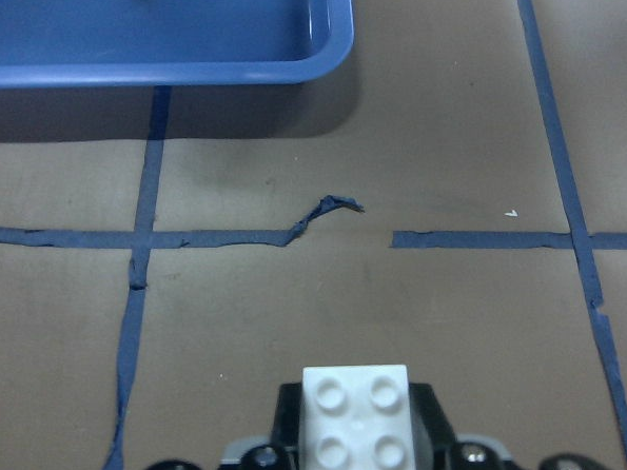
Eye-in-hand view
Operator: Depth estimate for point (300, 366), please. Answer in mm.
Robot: ~240 mm.
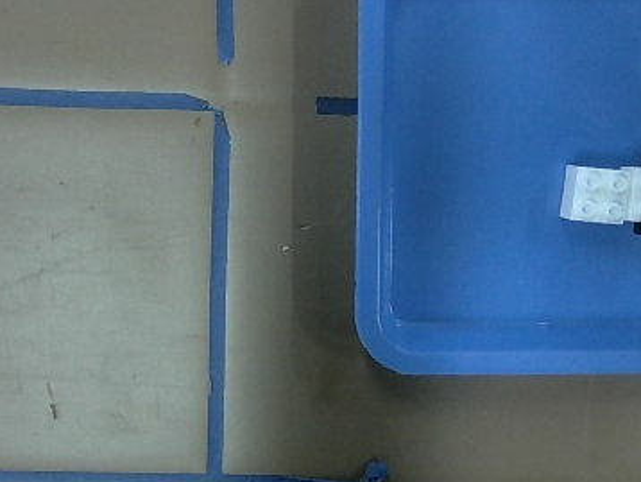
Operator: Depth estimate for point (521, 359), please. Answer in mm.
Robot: ~501 mm.
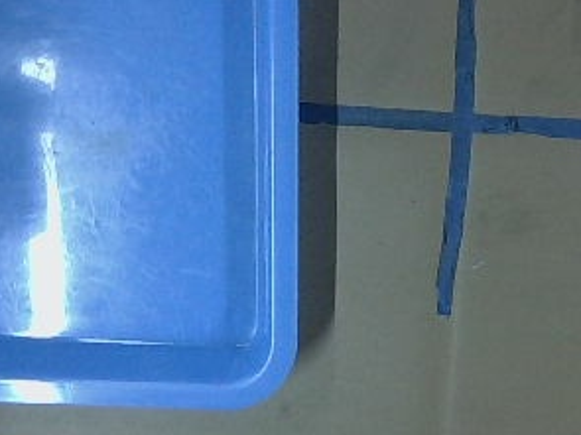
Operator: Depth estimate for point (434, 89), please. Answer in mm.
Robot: ~448 mm.
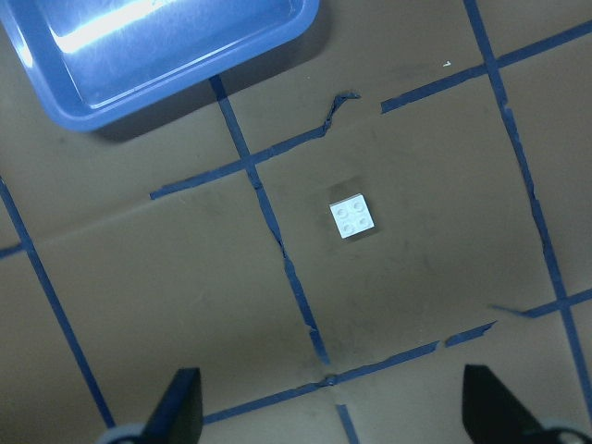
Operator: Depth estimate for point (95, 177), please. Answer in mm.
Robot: ~420 mm.
